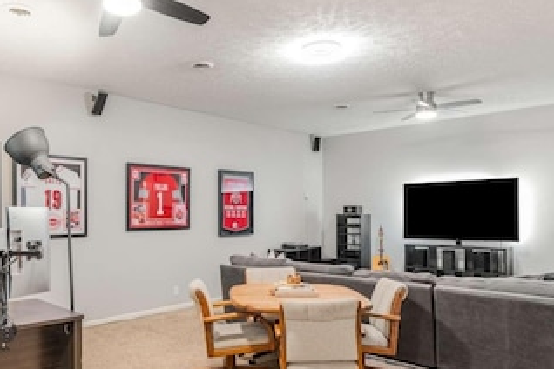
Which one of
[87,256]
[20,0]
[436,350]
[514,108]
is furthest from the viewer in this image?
[514,108]

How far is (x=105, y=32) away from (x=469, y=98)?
4.68 m

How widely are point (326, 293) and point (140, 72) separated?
108 inches

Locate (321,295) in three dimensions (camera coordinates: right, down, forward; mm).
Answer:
(321, 868, 3746)

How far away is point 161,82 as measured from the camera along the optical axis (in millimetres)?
5016

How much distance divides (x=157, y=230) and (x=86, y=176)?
120cm

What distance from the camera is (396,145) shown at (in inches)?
312

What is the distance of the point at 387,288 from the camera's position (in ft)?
12.0

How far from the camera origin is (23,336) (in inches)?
98.8

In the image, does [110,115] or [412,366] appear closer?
[412,366]

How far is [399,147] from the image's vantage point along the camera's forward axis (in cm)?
788

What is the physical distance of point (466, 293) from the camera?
3798mm

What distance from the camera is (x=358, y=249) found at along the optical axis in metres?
7.83

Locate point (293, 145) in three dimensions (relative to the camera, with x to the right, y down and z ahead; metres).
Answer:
(0.22, -0.64, 8.25)

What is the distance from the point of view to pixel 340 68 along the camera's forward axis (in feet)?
15.8

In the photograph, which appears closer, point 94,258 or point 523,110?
point 94,258

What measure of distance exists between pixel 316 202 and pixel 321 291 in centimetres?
470

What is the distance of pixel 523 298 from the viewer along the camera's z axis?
3604 mm

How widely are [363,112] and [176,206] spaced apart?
112 inches

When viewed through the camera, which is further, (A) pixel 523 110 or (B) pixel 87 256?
(A) pixel 523 110

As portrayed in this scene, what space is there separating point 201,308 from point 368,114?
4478mm

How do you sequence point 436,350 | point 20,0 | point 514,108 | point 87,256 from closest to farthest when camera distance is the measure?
point 20,0
point 436,350
point 87,256
point 514,108

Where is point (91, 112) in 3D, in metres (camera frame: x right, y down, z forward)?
(-2.10, -0.81, 5.17)
